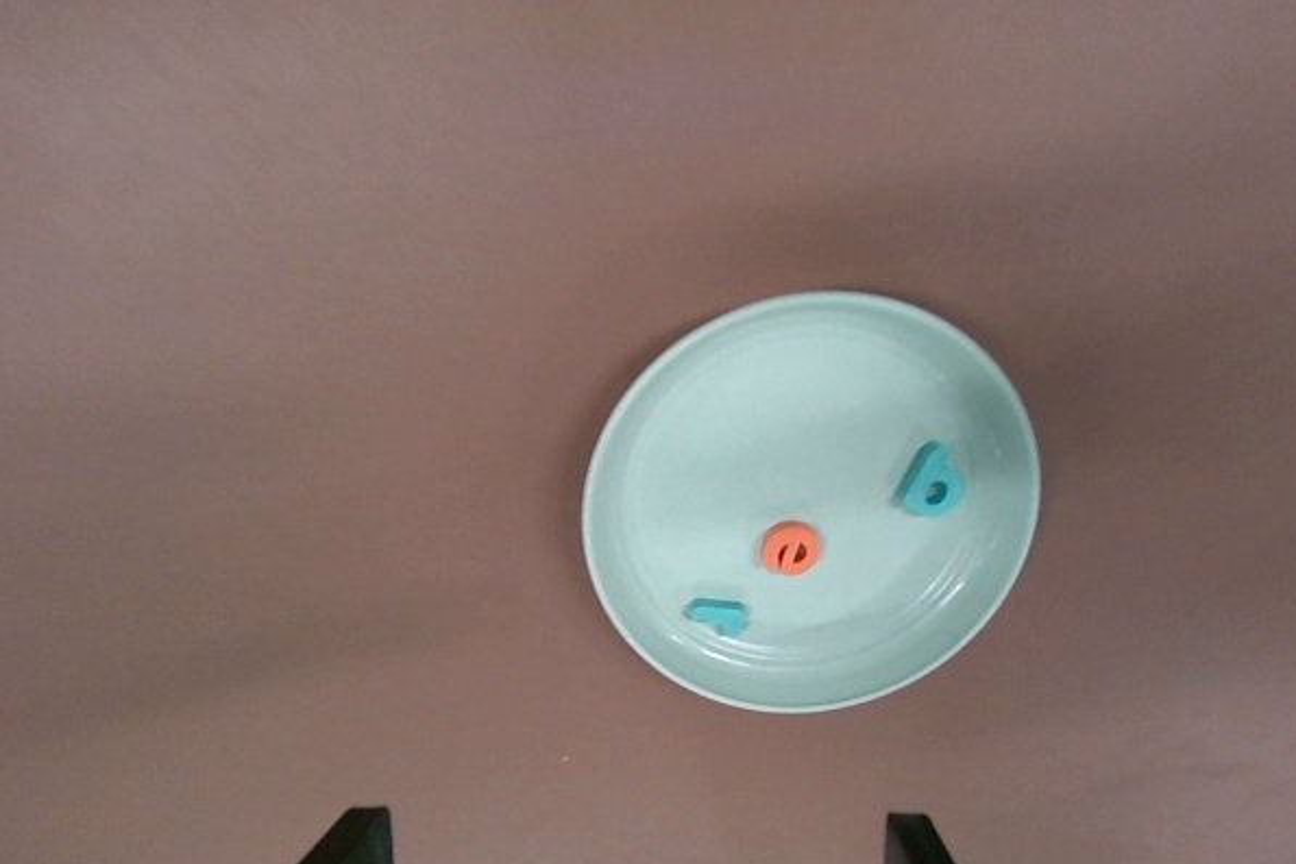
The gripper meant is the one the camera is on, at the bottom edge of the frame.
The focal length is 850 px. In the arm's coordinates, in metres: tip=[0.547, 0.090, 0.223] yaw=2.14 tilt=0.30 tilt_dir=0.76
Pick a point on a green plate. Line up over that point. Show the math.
Green plate: pixel (719, 436)
Going straight down, the gripper lands at: (641, 461)
Error right in the image ≈ 0.035 m
Error up in the image ≈ 0.010 m
Image right, in the arm's axes = (cos(yaw), sin(yaw)) = (cos(2.14), sin(2.14)) = (-0.539, 0.842)
Image up, in the arm's axes = (-sin(yaw), cos(yaw)) = (-0.842, -0.539)
Move = error right * image right + error up * image up = 0.035 * (-0.539, 0.842) + 0.010 * (-0.842, -0.539) = (-0.027, 0.024) m
Goal = tip + move = (0.547, 0.090) + (-0.027, 0.024) = (0.520, 0.114) m
Distance to move = sqrt((-0.027)^2 + 0.024^2) = 0.036 m
Lined up to begin with (within 0.02 m)? 0.036 >= 0.02, so no
